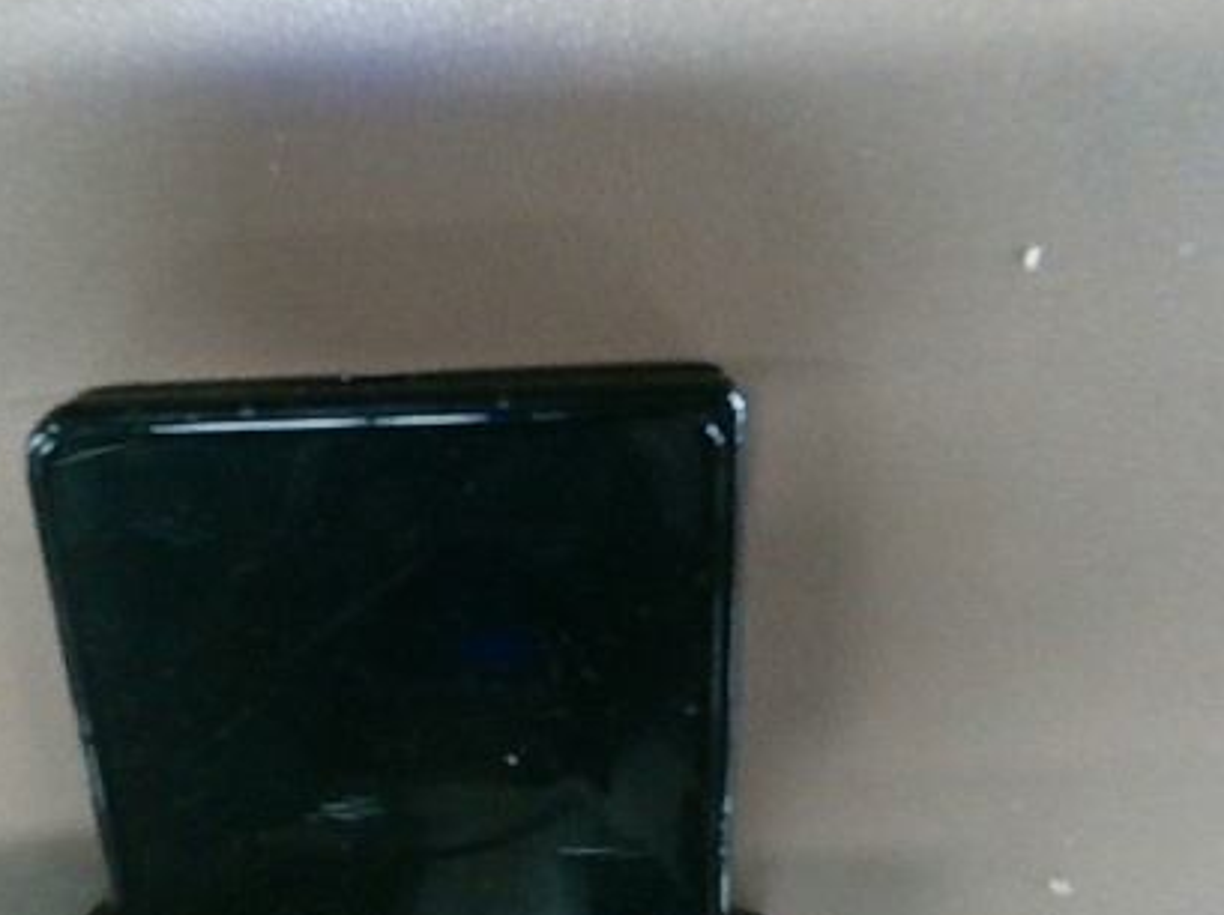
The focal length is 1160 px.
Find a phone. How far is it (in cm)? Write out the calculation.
Position in the image: (399, 626)
Edge pixels: (99, 817), (727, 801)
Apparent size = √((727 - 99)² + (817 - 801)²) = 628 px
Real size ≈ 6.7 cm
Distance from the camera = focal length × real size / apparent size = 1160 × 6.7 / 628 = 12.4 cm
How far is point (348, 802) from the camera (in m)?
0.123
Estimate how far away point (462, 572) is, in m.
0.114
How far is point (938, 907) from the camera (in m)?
0.147
